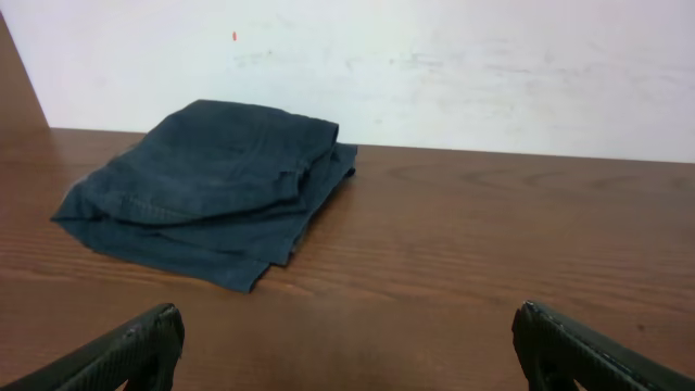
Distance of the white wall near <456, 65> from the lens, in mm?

About 544 mm

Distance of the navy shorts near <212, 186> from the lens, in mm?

About 377 mm

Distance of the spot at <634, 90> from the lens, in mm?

About 551 mm

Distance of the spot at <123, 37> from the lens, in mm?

About 540 mm

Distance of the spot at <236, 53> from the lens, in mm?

About 545 mm

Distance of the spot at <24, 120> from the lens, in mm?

About 571 mm

